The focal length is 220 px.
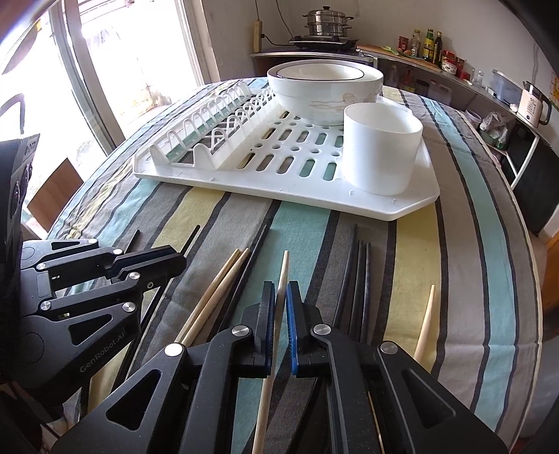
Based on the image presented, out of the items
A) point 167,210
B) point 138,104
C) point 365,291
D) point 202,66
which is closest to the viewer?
point 365,291

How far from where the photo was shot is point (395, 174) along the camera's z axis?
0.148m

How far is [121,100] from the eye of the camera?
200.1 cm

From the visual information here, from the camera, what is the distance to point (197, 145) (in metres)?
0.197

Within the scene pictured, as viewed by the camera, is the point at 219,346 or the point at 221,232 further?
the point at 221,232

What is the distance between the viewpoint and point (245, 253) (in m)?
0.160

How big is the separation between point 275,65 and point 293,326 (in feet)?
5.174

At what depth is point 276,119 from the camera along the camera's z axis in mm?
279

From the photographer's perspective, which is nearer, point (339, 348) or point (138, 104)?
point (339, 348)

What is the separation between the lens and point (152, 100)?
261.0cm

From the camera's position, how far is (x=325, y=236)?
0.541 feet

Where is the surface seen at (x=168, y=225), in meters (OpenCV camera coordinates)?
(-0.106, -0.009, 0.191)

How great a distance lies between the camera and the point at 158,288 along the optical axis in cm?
15.3

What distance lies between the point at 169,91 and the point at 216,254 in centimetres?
316.9

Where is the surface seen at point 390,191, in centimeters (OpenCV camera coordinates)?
(9.4, -3.6, 16.0)

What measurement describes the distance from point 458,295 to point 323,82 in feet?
0.770

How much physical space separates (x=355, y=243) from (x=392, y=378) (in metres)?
0.117
